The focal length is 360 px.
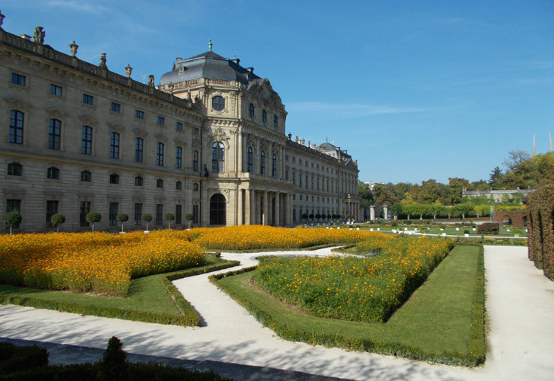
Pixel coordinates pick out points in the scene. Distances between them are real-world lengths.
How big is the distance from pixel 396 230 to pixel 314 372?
43733 mm

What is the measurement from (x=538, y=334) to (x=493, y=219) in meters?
71.1

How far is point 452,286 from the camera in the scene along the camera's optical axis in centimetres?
1351

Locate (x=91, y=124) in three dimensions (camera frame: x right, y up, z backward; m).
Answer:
(-17.11, 6.11, -32.78)

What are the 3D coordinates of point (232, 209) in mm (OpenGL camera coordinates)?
(-6019, -2537, -47750)

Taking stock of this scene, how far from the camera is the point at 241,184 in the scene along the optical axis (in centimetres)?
4844

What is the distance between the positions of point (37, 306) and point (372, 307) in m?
9.34

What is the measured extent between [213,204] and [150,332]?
40.1 meters

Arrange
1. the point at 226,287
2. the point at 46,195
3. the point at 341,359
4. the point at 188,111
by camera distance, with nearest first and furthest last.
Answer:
1. the point at 341,359
2. the point at 226,287
3. the point at 46,195
4. the point at 188,111

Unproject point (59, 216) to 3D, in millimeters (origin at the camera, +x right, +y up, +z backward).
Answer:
(-16815, -2034, -27500)

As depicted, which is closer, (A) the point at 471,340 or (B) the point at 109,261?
(A) the point at 471,340

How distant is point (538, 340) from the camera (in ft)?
27.2

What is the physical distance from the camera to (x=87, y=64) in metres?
32.3

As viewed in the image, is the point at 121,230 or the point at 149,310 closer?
the point at 149,310

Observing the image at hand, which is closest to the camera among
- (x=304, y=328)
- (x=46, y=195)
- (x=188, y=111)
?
(x=304, y=328)

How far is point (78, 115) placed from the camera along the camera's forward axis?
31.7 meters

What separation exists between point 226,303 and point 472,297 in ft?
26.4

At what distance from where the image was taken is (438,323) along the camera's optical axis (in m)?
8.99

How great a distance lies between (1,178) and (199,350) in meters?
26.9

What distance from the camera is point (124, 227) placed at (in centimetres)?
3503

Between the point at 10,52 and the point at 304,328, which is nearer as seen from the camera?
the point at 304,328

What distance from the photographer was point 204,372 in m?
5.50

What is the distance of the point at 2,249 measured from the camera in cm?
1457
